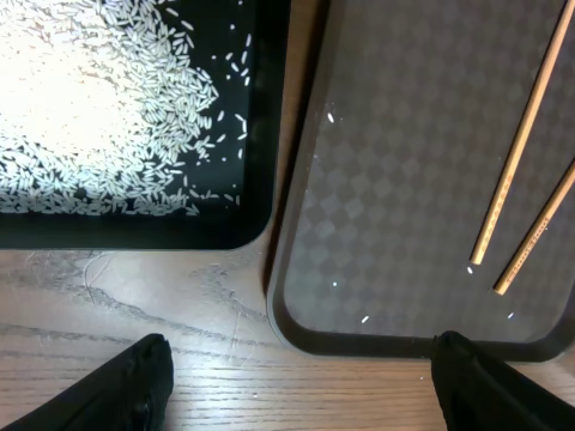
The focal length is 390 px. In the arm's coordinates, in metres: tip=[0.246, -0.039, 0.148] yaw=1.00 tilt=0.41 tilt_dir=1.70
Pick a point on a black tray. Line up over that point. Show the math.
Black tray: at (228, 226)
Spot straight below the gripper: (225, 234)
Gap right in the picture ~ 0.004 m
Gap up in the picture ~ 0.000 m
Picture right, in the arm's axes = (cos(yaw), sin(yaw)) = (cos(1.00), sin(1.00)) = (0.540, 0.841)
Picture up, in the arm's axes = (-sin(yaw), cos(yaw)) = (-0.841, 0.540)
Move = gap right * picture right + gap up * picture up = 0.004 * (0.540, 0.841) + 0.000 * (-0.841, 0.540) = (0.002, 0.003) m
New position = tip + move = (0.246, -0.039) + (0.002, 0.003) = (0.248, -0.036) m
Length of the move = sqrt(0.002**2 + 0.003**2) = 0.004 m
Lined up to begin with (within 0.02 m)? 0.004 < 0.02, so yes
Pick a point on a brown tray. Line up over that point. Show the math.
Brown tray: at (430, 64)
Spot straight below the gripper: (225, 234)
Gap right in the picture ~ 0.139 m
Gap up in the picture ~ 0.101 m
Picture right, in the arm's axes = (cos(yaw), sin(yaw)) = (cos(1.00), sin(1.00)) = (0.540, 0.841)
Picture up, in the arm's axes = (-sin(yaw), cos(yaw)) = (-0.841, 0.540)
Move = gap right * picture right + gap up * picture up = 0.139 * (0.540, 0.841) + 0.101 * (-0.841, 0.540) = (-0.010, 0.171) m
New position = tip + move = (0.246, -0.039) + (-0.010, 0.171) = (0.236, 0.132) m
Length of the move = sqrt((-0.010)**2 + 0.171**2) = 0.171 m
Lined up to begin with (within 0.02 m)? 0.171 >= 0.02, so no
